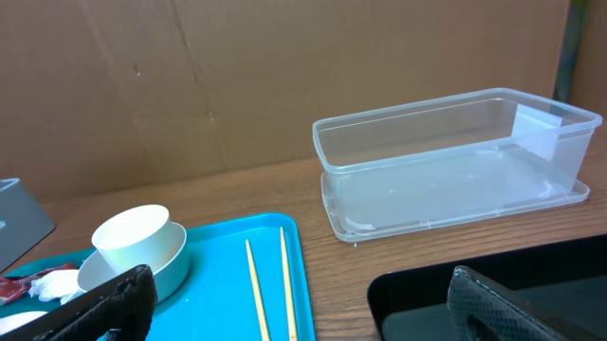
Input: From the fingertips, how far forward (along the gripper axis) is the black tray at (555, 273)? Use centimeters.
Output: I'd say 14 centimeters.
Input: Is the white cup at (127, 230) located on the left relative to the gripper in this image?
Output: Yes.
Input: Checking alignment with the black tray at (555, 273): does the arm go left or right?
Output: Right, I think.
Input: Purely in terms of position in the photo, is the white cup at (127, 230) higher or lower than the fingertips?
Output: The white cup at (127, 230) is higher in the photo.
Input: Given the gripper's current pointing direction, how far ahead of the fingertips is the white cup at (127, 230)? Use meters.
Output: Roughly 0.21 meters.
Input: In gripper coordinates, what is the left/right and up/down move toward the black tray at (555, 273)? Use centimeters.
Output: It's 23 centimeters right and 13 centimeters down in the gripper's frame.
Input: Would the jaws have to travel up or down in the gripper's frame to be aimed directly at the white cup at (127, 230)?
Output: For pointing at the white cup at (127, 230), the required vertical shift in the tool frame is down.
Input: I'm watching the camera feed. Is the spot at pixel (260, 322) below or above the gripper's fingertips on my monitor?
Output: In the photo, the spot at pixel (260, 322) is below the gripper's fingertips.
